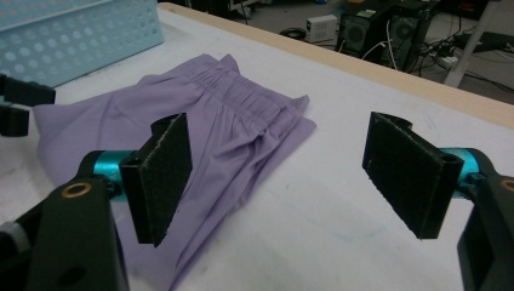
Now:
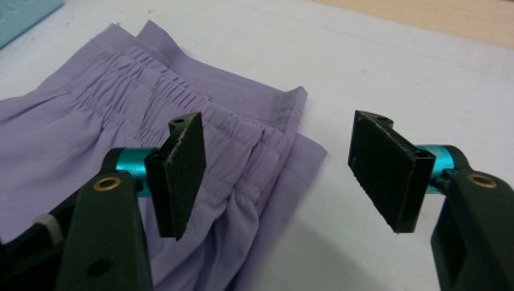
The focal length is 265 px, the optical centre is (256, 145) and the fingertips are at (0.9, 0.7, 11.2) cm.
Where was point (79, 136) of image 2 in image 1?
[191, 95]
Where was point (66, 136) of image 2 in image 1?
[184, 94]
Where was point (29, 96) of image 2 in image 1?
[165, 74]
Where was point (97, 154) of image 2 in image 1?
[198, 105]
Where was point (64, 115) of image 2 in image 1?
[184, 85]
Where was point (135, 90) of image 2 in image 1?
[224, 79]
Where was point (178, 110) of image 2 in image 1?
[246, 90]
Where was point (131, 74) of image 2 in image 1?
[222, 72]
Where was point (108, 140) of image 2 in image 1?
[205, 99]
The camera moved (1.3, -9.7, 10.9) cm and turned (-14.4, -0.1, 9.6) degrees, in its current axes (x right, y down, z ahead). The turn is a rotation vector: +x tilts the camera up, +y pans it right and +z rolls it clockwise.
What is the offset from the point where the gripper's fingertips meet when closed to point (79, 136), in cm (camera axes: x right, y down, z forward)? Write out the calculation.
In image 1: (191, 95)
Lens distortion: small
Corrected for the turn = (191, 95) rotated by (14.4, 0.1, -9.6) degrees = (173, 34)
Disparity in y = 34 - 136 = -102 px
Pixels from centre = 34 - 145 = -111 px
Depth = (focal length * move down - pixels from centre * move ahead) / disparity = (265 * (-9.7) - (-111) * 10.9) / (-102) = (-2570.5 - (-1209.9)) / (-102) = -1360.6 / (-102) = 13.3 cm
Right of the camera = (x - centre x) * depth / focal length = (79 - 256) * 13.3 / 265 = -8.9 cm
Down from the camera = (y - centre y) * depth / focal length = (136 - 145) * 13.3 / 265 = -0.5 cm
From the fingertips = (right, down, depth) - fingertips = (-8.9, -0.5, 13.3) - (0.9, 0.7, 11.2) = (-9.8, -1.2, 2.1) cm
Between the fingers? no
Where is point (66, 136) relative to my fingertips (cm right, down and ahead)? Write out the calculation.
In image 1: (184, 94)
Lens distortion: small
Corrected for the turn = (184, 94) rotated by (14.4, 0.1, -9.6) degrees = (165, 34)
Disparity in y = 34 - 136 = -102 px
Pixels from centre = 34 - 145 = -111 px
Depth = (focal length * move down - pixels from centre * move ahead) / disparity = (265 * (-9.7) - (-111) * 10.9) / (-102) = (-2570.5 - (-1209.9)) / (-102) = -1360.6 / (-102) = 13.3 cm
Right of the camera ≈ -9.7 cm
Down from the camera ≈ -0.4 cm
From the fingertips = (right, down, depth) - fingertips = (-9.7, -0.4, 13.3) - (0.9, 0.7, 11.2) = (-10.6, -1.1, 2.1) cm
Between the fingers? no
